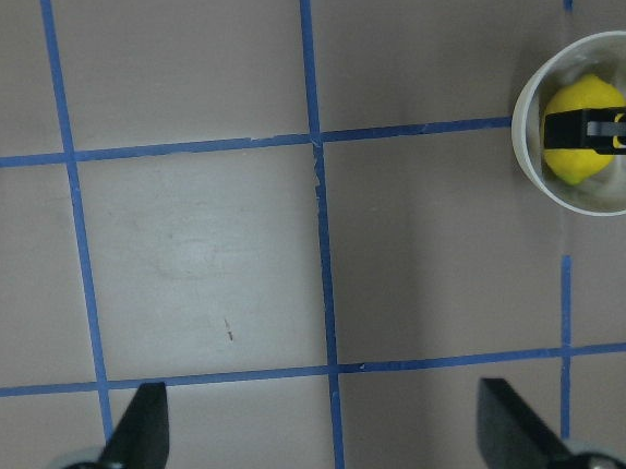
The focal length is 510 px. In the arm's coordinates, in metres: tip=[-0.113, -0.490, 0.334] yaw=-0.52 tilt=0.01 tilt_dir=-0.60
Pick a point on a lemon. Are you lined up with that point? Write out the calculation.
Lemon: at (574, 166)
Spot straight below the gripper: (291, 227)
Error right in the image ≈ 0.244 m
Error up in the image ≈ 0.057 m
Image right, in the arm's axes = (cos(yaw), sin(yaw)) = (cos(-0.52), sin(-0.52)) = (0.868, -0.497)
Image up, in the arm's axes = (-sin(yaw), cos(yaw)) = (0.497, 0.868)
Move = error right × image right + error up × image up = 0.244 × (0.868, -0.497) + 0.057 × (0.497, 0.868) = (0.240, -0.072) m
Target = tip + move = (-0.113, -0.490) + (0.240, -0.072) = (0.127, -0.562) m
Distance to move = √(0.240² + (-0.072)²) = 0.251 m
Lined up (within 0.02 m)? 0.251 ≥ 0.02, so no
